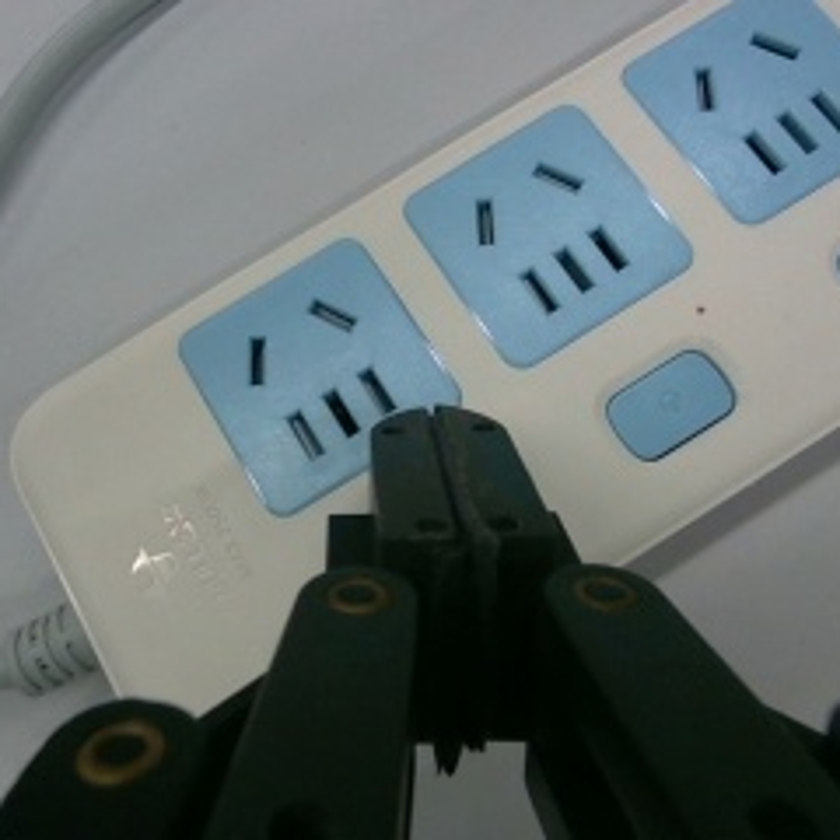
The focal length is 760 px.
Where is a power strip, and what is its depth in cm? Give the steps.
Pixel: (684, 260)
Endpoints: (437, 151), (666, 532)
Size in pixels = √((666 - 437)² + (532 - 151)²) = 445 px
Actual size ≈ 7.0 cm
Distance from the camera = focal length × actual size / size in pixels = 760 × 7.0 / 445 = 12.0 cm
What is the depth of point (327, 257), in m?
0.122
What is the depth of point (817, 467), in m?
0.137
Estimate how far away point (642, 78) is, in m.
0.124
